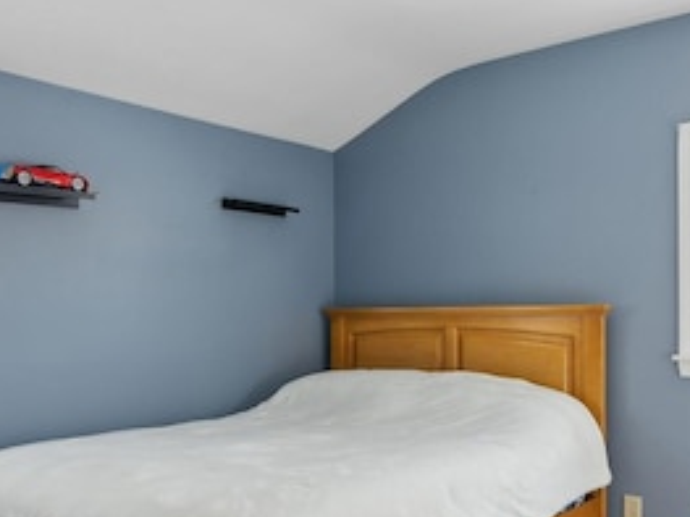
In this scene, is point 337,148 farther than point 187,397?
Yes

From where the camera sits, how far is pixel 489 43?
11.7ft

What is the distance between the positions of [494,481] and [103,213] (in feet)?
6.41

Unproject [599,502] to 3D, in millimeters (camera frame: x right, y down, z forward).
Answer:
(1070, 1027, 3132)

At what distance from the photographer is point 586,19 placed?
3.28m

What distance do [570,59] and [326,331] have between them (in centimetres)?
187

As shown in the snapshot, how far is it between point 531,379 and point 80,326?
1.93 m

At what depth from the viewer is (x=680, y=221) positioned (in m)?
3.13

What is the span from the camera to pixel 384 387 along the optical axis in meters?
3.36

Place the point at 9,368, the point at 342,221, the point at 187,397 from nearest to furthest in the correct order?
the point at 9,368, the point at 187,397, the point at 342,221

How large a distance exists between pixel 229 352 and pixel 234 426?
0.67 m

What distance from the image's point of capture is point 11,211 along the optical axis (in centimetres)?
301

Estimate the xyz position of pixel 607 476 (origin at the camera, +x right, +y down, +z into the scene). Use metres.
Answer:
(1.07, 0.89, 3.05)

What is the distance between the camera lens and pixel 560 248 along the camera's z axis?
348 cm

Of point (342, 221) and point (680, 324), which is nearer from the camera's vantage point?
point (680, 324)

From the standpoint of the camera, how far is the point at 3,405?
2.93m

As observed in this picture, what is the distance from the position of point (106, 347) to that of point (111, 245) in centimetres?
43

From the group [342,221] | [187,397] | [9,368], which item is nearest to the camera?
[9,368]

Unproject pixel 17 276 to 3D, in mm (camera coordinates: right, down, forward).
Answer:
(-1246, 81, 3010)

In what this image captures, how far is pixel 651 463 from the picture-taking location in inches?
123

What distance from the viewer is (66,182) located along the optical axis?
3.03m

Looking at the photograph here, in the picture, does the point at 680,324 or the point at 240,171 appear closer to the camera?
the point at 680,324

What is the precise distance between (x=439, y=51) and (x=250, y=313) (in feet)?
5.03
